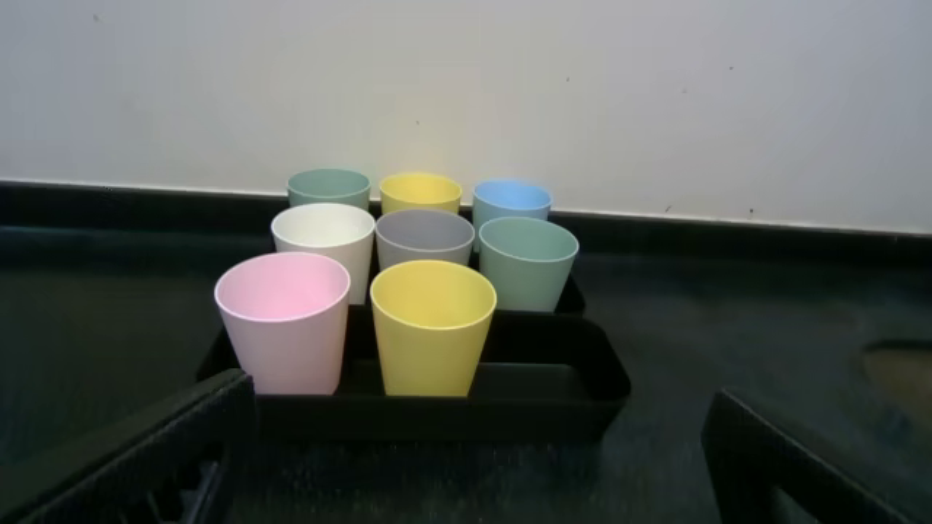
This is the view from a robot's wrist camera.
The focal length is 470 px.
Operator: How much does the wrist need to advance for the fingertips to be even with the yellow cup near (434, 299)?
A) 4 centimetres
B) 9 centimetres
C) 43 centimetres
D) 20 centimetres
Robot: D)
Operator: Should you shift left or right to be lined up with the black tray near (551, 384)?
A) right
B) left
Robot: A)
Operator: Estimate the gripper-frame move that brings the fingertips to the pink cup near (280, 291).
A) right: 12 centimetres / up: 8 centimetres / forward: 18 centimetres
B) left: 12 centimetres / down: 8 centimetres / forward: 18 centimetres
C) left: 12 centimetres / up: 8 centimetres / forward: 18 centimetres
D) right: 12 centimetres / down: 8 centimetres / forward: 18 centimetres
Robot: B)
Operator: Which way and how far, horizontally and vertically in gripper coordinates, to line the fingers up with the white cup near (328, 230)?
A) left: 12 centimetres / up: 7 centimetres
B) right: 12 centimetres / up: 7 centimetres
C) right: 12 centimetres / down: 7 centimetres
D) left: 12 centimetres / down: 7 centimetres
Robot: D)
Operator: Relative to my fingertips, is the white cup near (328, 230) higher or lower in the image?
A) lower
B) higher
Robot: B)
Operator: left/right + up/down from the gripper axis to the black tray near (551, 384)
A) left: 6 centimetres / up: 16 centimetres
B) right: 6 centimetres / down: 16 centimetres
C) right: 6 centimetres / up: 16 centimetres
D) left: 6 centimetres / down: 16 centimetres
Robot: B)
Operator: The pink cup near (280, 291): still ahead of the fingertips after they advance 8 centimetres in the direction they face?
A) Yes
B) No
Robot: A)
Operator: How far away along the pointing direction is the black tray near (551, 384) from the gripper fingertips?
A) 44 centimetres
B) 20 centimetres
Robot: B)
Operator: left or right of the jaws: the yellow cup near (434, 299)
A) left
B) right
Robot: A)
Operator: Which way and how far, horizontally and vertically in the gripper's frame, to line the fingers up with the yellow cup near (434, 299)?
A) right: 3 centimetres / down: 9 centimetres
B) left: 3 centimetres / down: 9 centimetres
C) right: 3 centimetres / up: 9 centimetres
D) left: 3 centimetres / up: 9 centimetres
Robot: B)
